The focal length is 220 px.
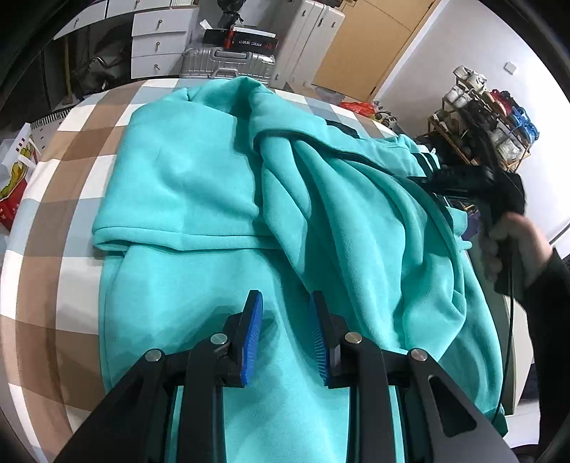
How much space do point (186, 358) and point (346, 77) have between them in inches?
85.39

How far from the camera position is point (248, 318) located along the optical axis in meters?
0.089

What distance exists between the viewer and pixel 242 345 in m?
0.074

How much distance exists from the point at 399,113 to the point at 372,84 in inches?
16.71

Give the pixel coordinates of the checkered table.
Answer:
(53, 199)

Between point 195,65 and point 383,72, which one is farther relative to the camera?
point 383,72

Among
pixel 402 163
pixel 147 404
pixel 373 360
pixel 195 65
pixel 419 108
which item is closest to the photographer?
pixel 147 404

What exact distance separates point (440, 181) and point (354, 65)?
75.61 inches

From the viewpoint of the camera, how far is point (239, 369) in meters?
0.064

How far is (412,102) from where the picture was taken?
1.326 metres

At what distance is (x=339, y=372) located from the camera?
6.5 cm

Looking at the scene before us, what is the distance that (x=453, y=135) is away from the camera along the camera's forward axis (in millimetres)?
912

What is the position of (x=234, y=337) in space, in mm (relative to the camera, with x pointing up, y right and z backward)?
(-36, -19, -79)

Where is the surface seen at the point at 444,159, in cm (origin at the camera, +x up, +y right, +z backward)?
(54.3, 101.7, -104.0)

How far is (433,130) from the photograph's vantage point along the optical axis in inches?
42.71

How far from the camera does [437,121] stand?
972 millimetres

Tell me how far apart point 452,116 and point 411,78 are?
72.8 centimetres

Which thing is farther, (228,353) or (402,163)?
(402,163)
